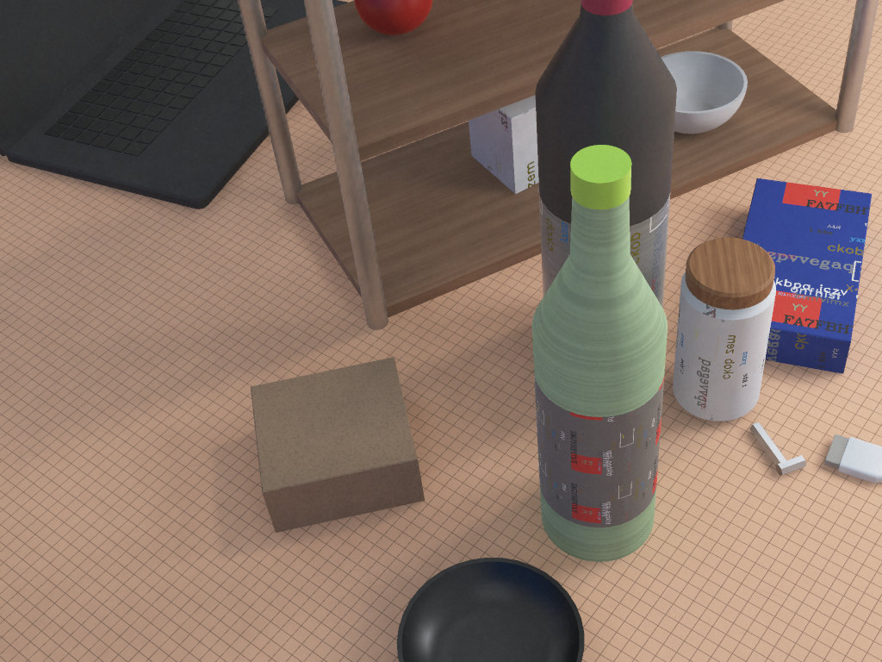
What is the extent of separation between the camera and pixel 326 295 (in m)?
0.97

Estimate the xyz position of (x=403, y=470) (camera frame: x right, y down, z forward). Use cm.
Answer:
(-2.5, 9.3, 79.2)

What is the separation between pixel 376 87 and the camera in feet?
2.87

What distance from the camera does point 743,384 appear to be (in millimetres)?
814

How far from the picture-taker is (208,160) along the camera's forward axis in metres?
1.09

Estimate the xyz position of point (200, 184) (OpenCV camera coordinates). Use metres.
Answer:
(-0.218, -0.132, 1.068)

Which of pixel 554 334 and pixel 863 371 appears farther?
pixel 863 371

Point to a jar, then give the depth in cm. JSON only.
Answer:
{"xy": [723, 327], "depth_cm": 77.0}

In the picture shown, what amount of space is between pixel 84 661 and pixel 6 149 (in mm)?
566

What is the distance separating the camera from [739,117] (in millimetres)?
1066

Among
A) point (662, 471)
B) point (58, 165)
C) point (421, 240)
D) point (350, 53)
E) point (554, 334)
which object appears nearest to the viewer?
point (554, 334)

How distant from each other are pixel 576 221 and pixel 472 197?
0.43 metres

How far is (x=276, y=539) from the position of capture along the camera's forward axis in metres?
0.81

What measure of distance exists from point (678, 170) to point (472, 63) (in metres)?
0.24

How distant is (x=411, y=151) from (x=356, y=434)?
0.36m

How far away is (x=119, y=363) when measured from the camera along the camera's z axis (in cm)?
94.0

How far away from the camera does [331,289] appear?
977 mm

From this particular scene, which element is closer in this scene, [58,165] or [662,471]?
[662,471]
